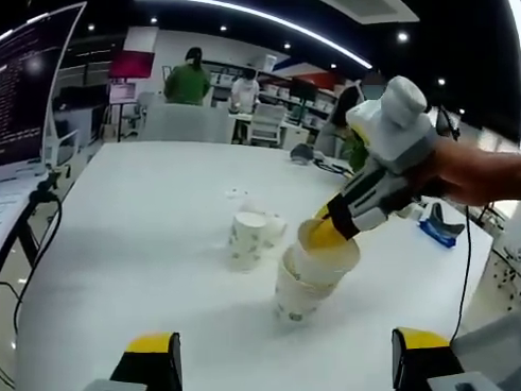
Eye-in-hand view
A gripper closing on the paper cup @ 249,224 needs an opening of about 5.0 centimetres.
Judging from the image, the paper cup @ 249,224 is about 9.4 centimetres long.
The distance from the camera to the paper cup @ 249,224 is 33.1 centimetres.
